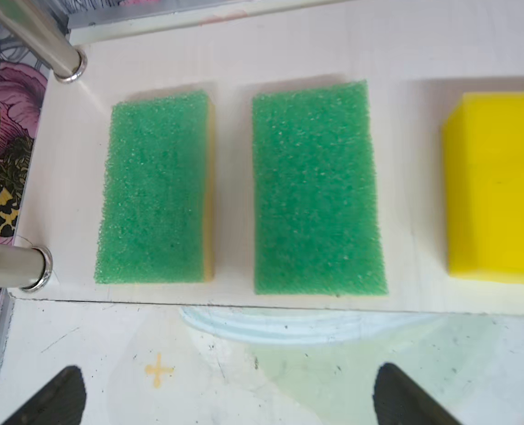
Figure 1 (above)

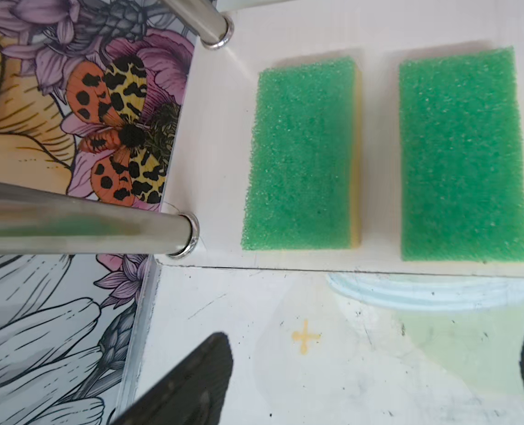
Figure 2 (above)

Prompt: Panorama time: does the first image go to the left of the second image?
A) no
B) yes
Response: A

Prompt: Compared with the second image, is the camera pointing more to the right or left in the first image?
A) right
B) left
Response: A

